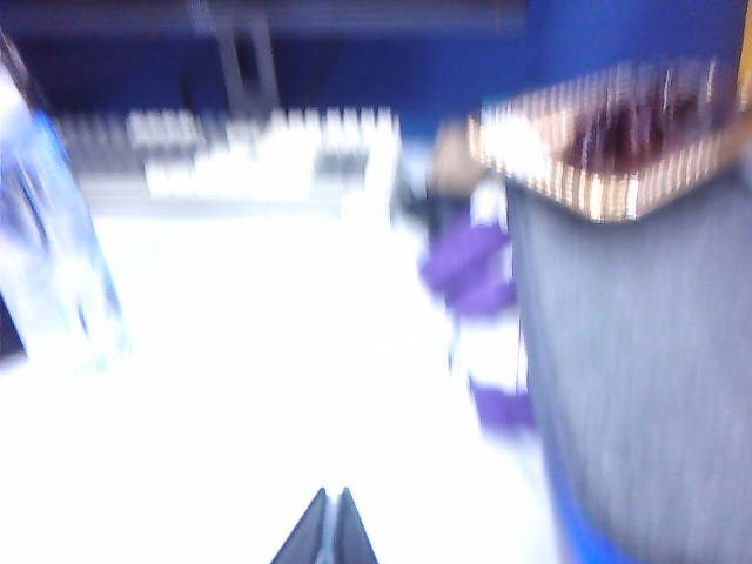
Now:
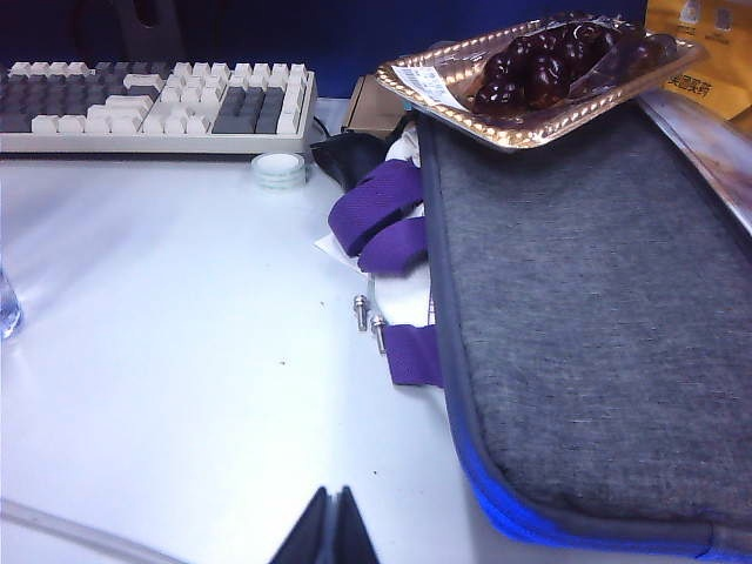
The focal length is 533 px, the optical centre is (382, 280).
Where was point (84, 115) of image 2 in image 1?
[192, 169]
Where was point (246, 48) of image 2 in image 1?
[335, 103]
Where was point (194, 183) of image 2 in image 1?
[288, 231]
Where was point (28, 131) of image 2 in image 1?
[144, 181]
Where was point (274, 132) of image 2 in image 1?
[362, 183]
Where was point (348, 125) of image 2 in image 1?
[432, 175]
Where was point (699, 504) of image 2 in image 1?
out of view
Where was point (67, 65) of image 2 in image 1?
[177, 121]
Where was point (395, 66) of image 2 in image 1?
[484, 125]
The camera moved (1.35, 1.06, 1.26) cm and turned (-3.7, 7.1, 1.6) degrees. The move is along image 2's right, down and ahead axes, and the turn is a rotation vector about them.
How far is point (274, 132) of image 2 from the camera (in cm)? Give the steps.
In image 1: (362, 183)
Lens distortion: small
With the camera's turn undone = (362, 183) rotated by (3.7, -7.1, -1.6) degrees = (291, 147)
Shift in x = 291 − 274 = 17 px
Pixels from centre = 291 − 382 = -91 px
Depth = (focal length × move right − pixels from centre × move ahead) ÷ shift = (533 × 1.35 − (-91) × 1.26) ÷ 17 = (719.55 − (-114.66)) ÷ 17 = 834.21 ÷ 17 = 49.1 cm
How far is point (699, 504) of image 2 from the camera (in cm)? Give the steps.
In image 1: out of view, so can't triangulate
Depth by eye ≈ 16.5 cm
